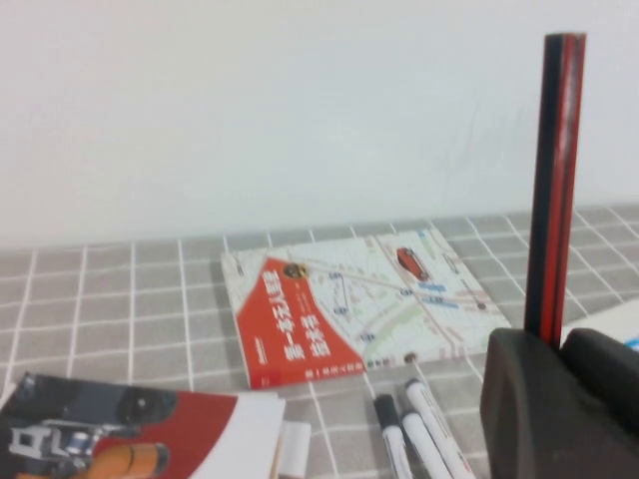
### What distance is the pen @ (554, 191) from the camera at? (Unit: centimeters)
10.4

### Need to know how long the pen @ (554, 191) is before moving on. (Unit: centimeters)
5.3

